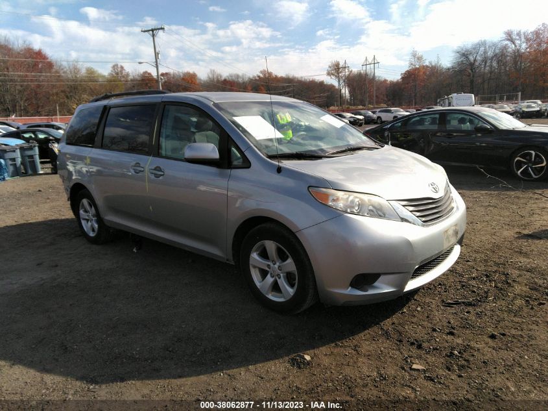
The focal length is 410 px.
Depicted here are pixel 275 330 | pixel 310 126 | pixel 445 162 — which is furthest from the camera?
pixel 445 162

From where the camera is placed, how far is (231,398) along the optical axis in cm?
239

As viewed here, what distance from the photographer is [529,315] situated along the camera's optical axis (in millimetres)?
3107

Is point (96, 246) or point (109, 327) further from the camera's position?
point (96, 246)

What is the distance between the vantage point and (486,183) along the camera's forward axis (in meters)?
8.20

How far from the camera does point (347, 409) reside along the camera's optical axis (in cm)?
225

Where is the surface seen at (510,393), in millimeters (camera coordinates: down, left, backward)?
(1062, -1341, -2301)

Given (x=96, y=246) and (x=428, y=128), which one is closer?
(x=96, y=246)

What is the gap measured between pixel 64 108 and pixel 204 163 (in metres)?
81.0

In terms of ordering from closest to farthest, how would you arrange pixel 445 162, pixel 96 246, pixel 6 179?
pixel 96 246
pixel 445 162
pixel 6 179

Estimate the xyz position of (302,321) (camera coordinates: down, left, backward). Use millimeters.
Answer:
(914, -226, -3215)

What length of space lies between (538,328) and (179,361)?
256 cm

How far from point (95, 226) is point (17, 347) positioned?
2428mm

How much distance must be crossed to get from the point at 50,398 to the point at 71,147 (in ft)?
12.8

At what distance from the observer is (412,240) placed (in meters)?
2.86

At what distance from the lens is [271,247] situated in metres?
3.16

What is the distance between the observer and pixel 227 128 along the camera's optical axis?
354 cm

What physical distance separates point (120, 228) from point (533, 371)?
4148 millimetres

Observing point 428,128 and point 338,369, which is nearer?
point 338,369

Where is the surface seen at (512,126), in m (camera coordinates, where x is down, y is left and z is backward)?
(-1.63, -4.91, -8.38)

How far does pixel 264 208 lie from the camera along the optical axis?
3119 mm

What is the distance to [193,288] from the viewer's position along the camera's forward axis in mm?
3955

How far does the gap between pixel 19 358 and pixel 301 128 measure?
2.99 metres
